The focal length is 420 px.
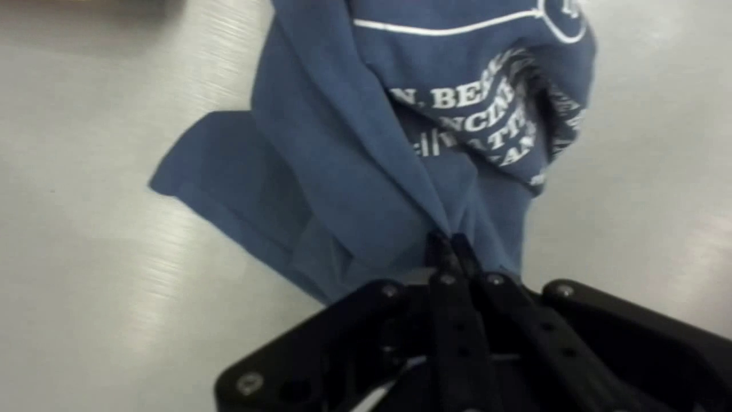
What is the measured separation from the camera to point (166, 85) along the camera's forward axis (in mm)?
253

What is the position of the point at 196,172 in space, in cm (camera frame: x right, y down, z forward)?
(-10.6, -2.1, 26.0)

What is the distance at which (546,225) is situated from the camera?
0.944 feet

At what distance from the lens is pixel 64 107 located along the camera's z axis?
25.2cm

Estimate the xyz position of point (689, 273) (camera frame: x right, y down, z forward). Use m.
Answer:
(0.234, 0.048, 0.304)

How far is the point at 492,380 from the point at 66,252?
0.29m

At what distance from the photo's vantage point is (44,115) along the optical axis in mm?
253

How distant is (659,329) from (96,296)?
0.31m

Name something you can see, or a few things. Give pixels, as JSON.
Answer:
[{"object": "t-shirt", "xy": [354, 189]}]

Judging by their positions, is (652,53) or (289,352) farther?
(652,53)

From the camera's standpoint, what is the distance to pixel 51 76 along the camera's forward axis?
0.25 meters

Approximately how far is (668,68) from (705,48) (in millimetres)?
27

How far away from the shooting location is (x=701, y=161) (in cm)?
28.5

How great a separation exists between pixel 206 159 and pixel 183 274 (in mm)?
80

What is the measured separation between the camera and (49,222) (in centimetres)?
26.7

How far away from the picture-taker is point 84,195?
265mm

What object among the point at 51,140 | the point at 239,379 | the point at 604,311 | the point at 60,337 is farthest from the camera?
the point at 60,337

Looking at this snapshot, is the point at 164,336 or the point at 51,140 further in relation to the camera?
the point at 164,336
